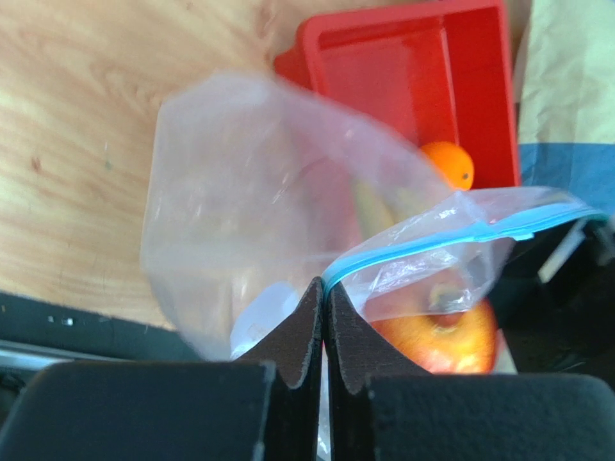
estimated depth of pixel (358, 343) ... 8.9 cm
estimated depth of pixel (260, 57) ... 38.1 cm
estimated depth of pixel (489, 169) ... 53.8 cm
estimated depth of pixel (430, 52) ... 50.6 cm
